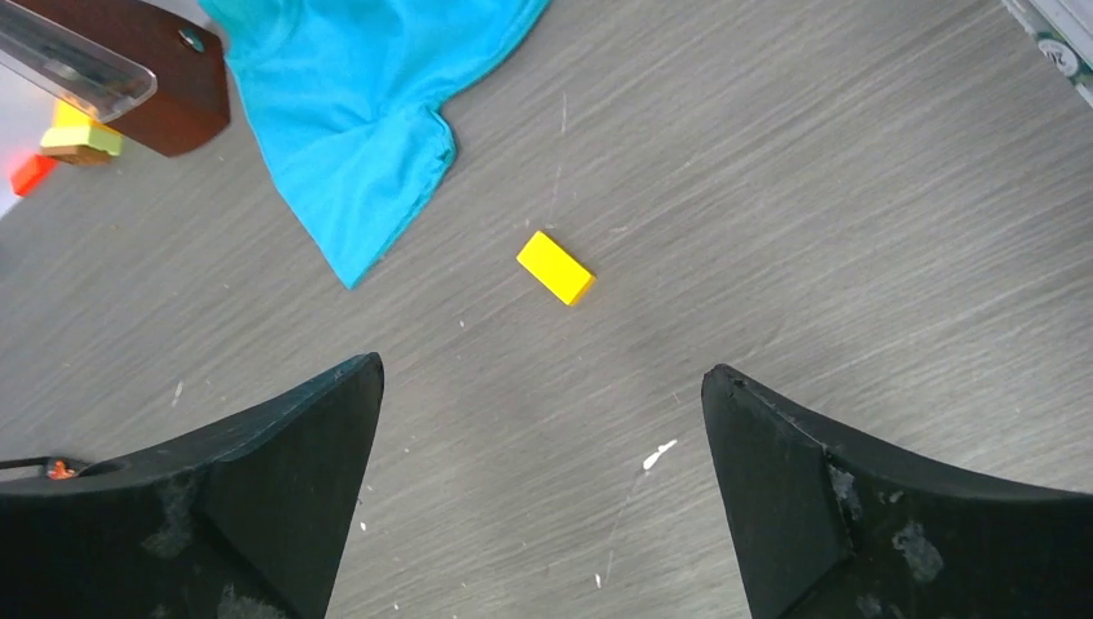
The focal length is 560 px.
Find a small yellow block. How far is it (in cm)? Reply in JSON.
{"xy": [544, 258], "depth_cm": 37.1}
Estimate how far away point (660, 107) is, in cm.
36.4
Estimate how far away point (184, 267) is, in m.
0.53
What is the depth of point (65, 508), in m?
0.05
